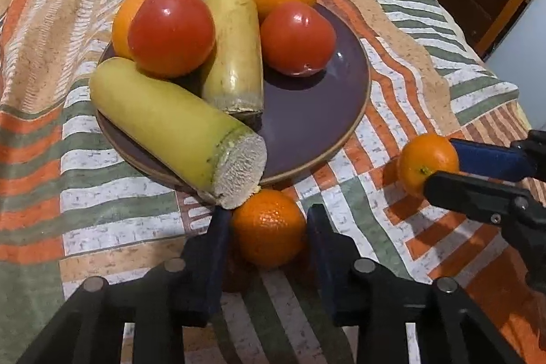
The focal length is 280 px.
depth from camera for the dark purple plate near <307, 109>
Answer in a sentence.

The dark purple plate near <307, 109> sits about 172 mm away.

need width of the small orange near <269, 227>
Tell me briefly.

Probably around 32 mm.

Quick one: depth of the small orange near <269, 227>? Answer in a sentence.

The depth is 112 mm.

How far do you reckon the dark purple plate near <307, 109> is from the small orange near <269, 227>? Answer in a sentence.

The distance is about 85 mm.

